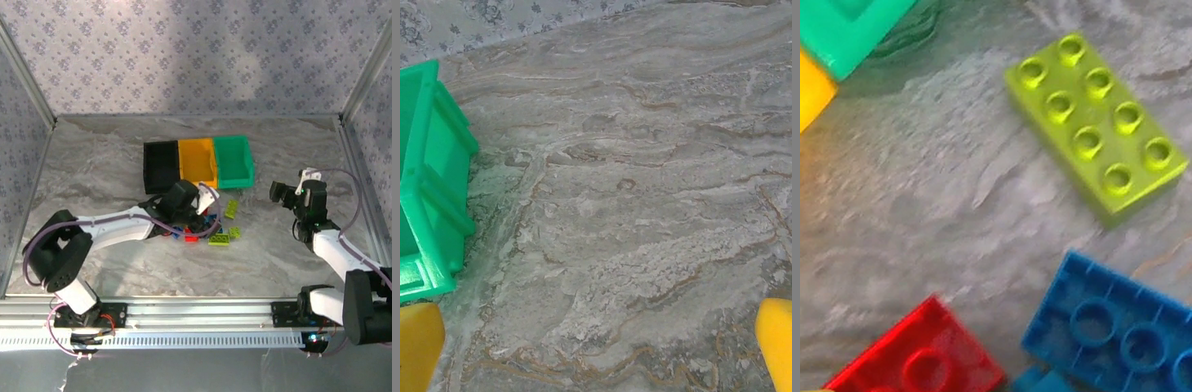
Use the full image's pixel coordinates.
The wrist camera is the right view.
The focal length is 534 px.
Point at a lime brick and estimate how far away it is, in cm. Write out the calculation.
Position in the image: (1094, 125)
Edges: (1055, 153), (1130, 93)
Apparent span = sqrt((1130 - 1055)**2 + (153 - 93)**2) = 96 px
Physical span ~ 3.3 cm
Depth = focal length * physical span / apparent span = 534 * 3.3 / 96 = 18.4 cm
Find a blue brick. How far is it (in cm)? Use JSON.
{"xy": [1145, 346], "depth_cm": 15.6}
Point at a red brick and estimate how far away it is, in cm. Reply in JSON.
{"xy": [907, 387], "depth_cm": 14.6}
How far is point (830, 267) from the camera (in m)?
0.179
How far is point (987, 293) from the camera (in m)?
0.177
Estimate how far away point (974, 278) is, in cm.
17.9
